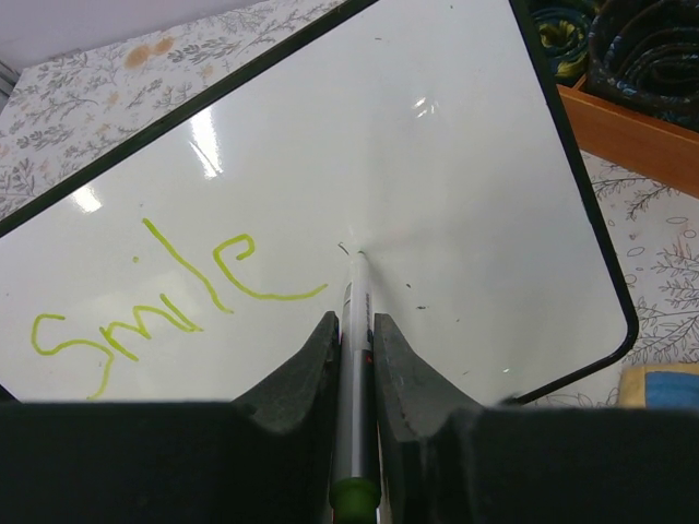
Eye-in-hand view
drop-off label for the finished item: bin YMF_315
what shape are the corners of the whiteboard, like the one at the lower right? rounded
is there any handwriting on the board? yes, there's a word written on it.
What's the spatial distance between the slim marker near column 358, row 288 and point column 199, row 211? 7.8 cm
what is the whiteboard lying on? the whiteboard is on a pale surface with a leafy plant pattern.
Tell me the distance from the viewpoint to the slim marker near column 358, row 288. 17.7 cm
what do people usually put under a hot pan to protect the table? a trivet or heat mat
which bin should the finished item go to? bin YMF_315
